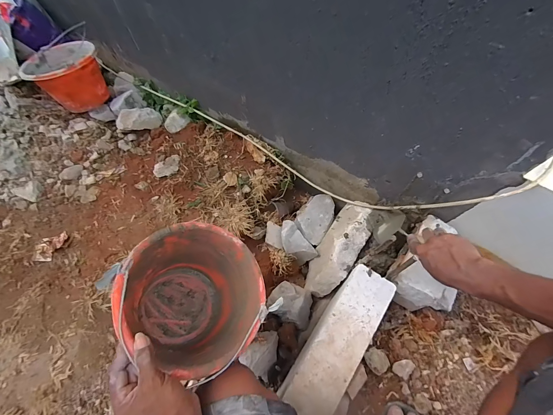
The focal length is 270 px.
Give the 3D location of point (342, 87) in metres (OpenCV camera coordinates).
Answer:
(0.136, -0.249, 0.566)

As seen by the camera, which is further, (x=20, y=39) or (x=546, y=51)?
(x=20, y=39)

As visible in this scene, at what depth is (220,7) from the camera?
1.902ft

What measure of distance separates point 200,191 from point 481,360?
88.9cm

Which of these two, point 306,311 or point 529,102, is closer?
point 529,102

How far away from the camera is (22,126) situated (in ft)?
3.35

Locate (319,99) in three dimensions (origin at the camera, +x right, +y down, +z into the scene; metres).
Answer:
(0.097, -0.247, 0.622)

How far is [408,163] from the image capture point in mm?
608

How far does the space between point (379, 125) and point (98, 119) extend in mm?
1005

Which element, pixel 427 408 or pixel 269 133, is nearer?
pixel 427 408

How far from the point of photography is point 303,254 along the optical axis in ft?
2.72

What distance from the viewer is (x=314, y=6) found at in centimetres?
46.3

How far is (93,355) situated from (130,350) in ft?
1.60

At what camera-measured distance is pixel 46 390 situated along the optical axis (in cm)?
66.2

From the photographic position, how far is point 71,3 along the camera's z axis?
100.3 centimetres

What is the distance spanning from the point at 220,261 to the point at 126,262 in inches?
7.52

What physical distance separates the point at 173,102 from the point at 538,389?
1144mm

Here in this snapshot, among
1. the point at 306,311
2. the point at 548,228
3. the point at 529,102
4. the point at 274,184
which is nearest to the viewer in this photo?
the point at 529,102

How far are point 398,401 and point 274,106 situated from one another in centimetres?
78.0

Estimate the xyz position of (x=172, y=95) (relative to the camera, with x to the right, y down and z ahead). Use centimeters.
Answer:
(-38.7, -41.4, 101.1)

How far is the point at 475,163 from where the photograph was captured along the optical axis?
1.682 ft

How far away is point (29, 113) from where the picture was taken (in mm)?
1034

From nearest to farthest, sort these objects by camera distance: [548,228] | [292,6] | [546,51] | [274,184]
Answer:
[546,51] → [292,6] → [548,228] → [274,184]
